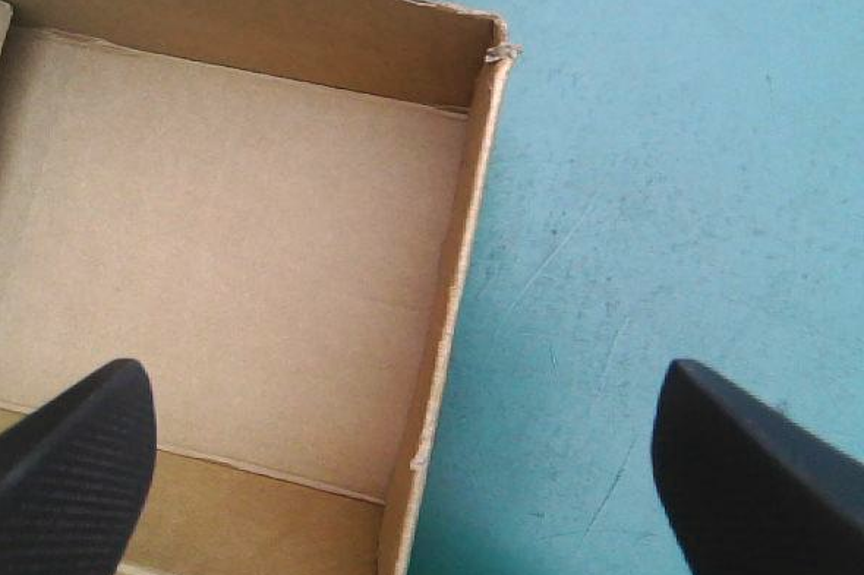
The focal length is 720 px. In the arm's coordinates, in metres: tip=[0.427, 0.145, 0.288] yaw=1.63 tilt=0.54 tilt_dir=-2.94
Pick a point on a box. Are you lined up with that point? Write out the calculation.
Box: at (227, 189)
Going straight down, the gripper lands at: (429, 373)
Offset right in the picture ≈ -0.094 m
Offset up in the picture ≈ 0.081 m
Picture right, in the arm's axes = (cos(yaw), sin(yaw)) = (cos(1.63), sin(1.63)) = (-0.059, 0.998)
Picture up, in the arm's axes = (-sin(yaw), cos(yaw)) = (-0.998, -0.059)
Move = offset right * picture right + offset up * picture up = -0.094 * (-0.059, 0.998) + 0.081 * (-0.998, -0.059) = (-0.075, -0.099) m
Target = tip + move = (0.427, 0.145) + (-0.075, -0.099) = (0.352, 0.046) m
Length of the move = sqrt((-0.075)^2 + (-0.099)^2) = 0.124 m
Lined up (within 0.02 m)? 0.124 >= 0.02, so no
